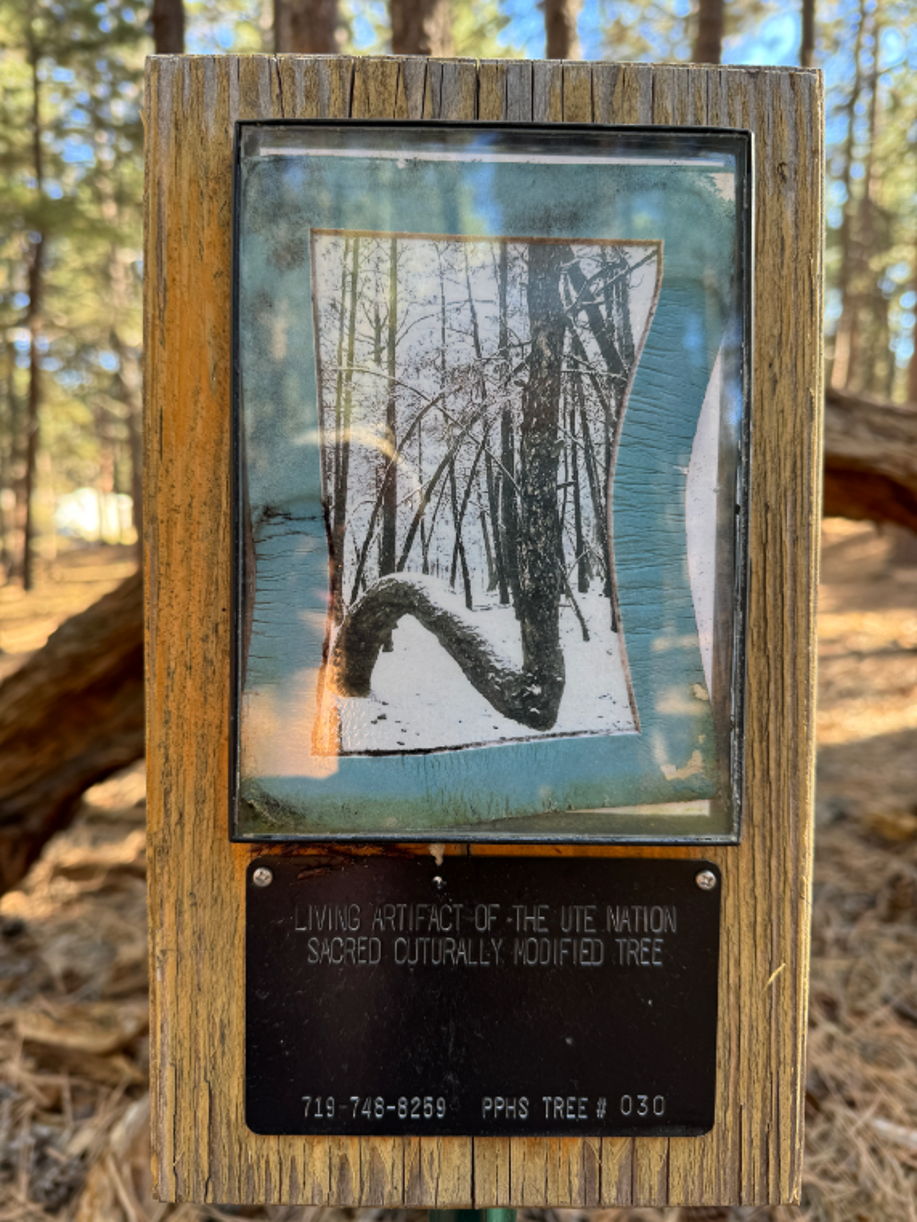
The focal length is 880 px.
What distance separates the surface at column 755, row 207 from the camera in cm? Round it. Around 24 centimetres
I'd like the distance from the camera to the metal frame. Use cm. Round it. Around 23 centimetres
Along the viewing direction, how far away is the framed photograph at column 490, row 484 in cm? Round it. Around 24 centimetres
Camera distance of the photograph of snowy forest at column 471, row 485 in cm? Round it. Around 24 centimetres
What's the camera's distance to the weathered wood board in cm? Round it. Around 24 centimetres
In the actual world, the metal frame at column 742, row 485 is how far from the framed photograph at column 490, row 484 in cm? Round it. Around 7 centimetres
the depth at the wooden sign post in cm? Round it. Around 24 centimetres
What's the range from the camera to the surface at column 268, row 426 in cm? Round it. Around 23 centimetres
